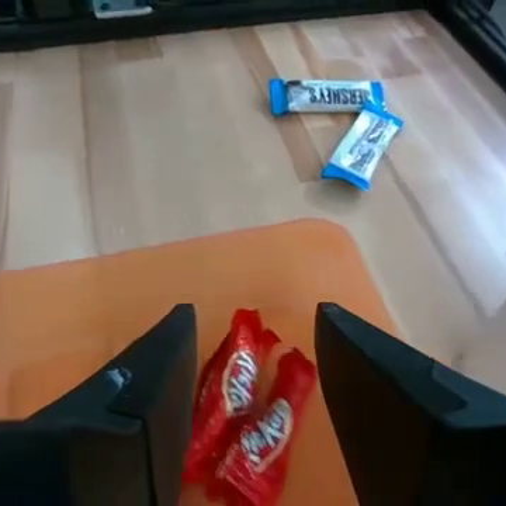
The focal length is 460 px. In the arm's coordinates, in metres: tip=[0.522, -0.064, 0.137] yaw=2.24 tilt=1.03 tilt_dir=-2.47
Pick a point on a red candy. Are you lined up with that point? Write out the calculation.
Red candy: pixel (228, 381)
Spot straight below the gripper: (247, 451)
Offset right in the picture ≈ -0.008 m
Offset up in the picture ≈ 0.030 m
Picture right, in the arm's axes = (cos(yaw), sin(yaw)) = (cos(2.24), sin(2.24)) = (-0.620, 0.784)
Picture up, in the arm's axes = (-sin(yaw), cos(yaw)) = (-0.784, -0.620)
Move = offset right × picture right + offset up × picture up = -0.008 × (-0.620, 0.784) + 0.030 × (-0.784, -0.620) = (-0.019, -0.025) m
Goal = tip + move = (0.522, -0.064) + (-0.019, -0.025) = (0.503, -0.089) m
Length of the move = √((-0.019)² + (-0.025)²) = 0.031 m
Lined up (within 0.02 m)? 0.031 ≥ 0.02, so no
